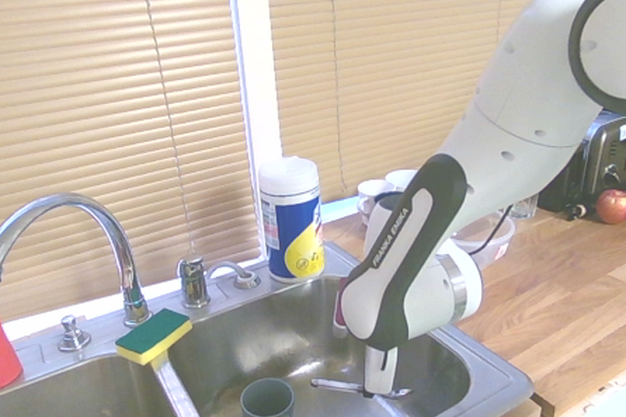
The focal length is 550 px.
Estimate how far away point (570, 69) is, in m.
0.46
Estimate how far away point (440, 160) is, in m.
0.54
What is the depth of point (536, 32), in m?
0.46
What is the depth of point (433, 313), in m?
0.63
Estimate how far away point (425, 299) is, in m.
0.62
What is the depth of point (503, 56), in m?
0.49
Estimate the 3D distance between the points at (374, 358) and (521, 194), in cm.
31.6
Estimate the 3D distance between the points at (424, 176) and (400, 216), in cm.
5.3
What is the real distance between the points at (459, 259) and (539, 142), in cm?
21.8
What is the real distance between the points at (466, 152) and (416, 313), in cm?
19.4
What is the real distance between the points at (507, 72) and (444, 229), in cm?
15.7
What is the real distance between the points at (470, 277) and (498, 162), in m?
0.20
